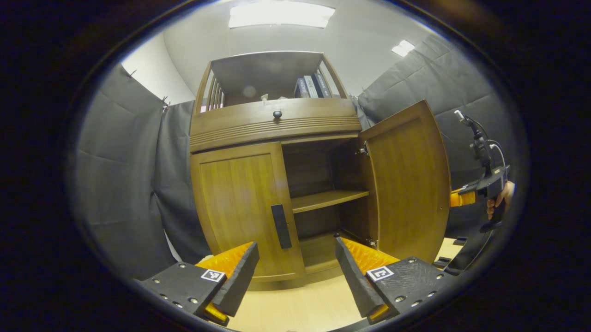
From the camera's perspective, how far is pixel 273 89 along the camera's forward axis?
34.99 inches

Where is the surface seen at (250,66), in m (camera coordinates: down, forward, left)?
(-0.678, 0.633, 0.258)

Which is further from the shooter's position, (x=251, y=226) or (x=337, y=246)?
(x=251, y=226)

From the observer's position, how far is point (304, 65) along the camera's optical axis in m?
0.695

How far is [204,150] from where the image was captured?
1.302 feet

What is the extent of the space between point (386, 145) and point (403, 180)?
0.119 metres

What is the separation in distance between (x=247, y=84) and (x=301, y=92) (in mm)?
407

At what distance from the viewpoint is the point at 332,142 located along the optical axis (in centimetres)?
55.6

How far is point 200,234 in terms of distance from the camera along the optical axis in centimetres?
78.8

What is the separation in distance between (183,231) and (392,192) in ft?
3.981

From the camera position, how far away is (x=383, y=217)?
15.02 inches

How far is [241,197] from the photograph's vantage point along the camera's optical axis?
1.308 feet

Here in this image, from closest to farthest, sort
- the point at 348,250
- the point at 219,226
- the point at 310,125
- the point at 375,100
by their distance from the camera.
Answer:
the point at 348,250, the point at 219,226, the point at 310,125, the point at 375,100

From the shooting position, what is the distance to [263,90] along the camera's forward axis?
0.874 meters

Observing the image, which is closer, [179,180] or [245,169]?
[245,169]

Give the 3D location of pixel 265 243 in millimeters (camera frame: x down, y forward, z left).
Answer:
(260, 395, 88)

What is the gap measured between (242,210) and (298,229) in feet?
1.617

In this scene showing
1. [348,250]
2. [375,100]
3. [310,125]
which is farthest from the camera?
[375,100]

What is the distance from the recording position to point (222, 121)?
0.420 meters

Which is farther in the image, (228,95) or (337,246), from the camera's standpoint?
(228,95)

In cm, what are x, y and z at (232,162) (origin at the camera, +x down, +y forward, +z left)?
(-2.2, 40.5, 18.1)

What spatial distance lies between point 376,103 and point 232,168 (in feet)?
4.440

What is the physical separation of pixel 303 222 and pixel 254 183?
1.680 feet
